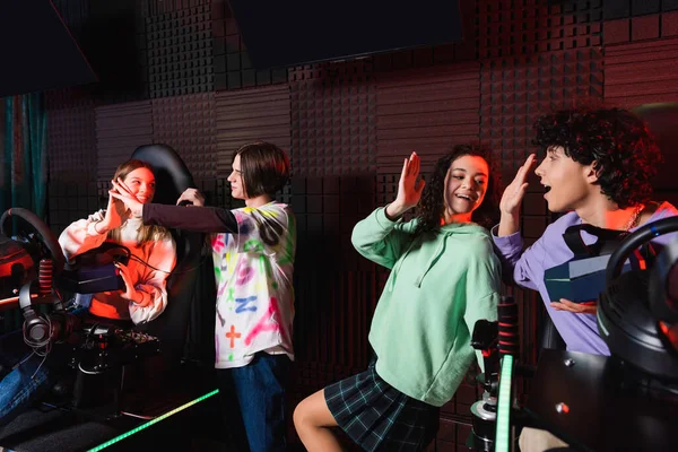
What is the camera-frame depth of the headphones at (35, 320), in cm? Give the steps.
Edges: (30, 282), (38, 349)
Physical size across the line of sight: about 28.2 cm
Size in pixels = sqrt((38 - 30)^2 + (349 - 282)^2) = 67 px
Focal length: about 500 px
Depth = focal length * physical size / size in pixels = 500 * 28.2 / 67 = 210.4 cm
